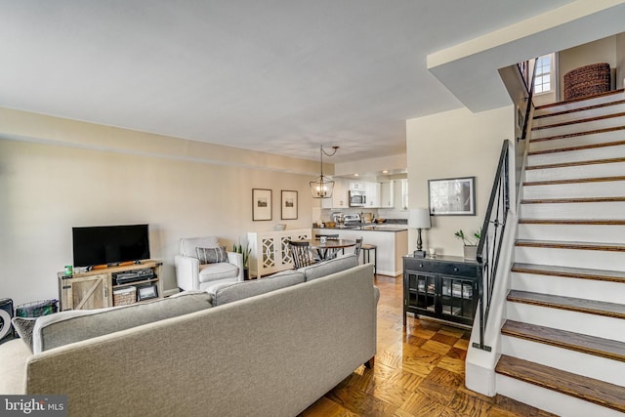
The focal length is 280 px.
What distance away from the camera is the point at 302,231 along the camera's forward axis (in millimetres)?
6324

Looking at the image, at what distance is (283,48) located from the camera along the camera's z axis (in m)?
2.01

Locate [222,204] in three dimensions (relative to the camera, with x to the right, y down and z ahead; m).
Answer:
(-1.69, -0.07, 5.28)

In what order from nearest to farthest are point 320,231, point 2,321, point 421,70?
point 421,70 < point 2,321 < point 320,231

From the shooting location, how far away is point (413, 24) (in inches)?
69.1

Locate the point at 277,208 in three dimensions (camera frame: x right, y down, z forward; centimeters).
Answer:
(-77, 0, 627)

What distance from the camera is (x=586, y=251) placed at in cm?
229

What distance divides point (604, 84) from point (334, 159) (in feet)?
14.7

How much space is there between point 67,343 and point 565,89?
6.55m

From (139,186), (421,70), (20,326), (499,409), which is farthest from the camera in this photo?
(139,186)

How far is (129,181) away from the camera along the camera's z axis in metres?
4.17

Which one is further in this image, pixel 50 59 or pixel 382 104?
pixel 382 104

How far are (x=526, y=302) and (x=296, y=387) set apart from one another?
72.7 inches

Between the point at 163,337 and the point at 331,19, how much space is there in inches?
74.8

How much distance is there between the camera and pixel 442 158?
11.1ft

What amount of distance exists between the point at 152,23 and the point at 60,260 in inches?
135

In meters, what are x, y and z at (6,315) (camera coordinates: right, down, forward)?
(-3.27, 1.15, 3.01)

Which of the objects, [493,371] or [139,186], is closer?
[493,371]

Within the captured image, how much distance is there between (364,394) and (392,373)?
0.37 meters

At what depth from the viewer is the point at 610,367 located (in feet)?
5.68

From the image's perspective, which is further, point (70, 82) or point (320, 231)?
point (320, 231)

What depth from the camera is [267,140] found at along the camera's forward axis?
14.9 feet

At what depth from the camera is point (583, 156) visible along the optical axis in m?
2.95
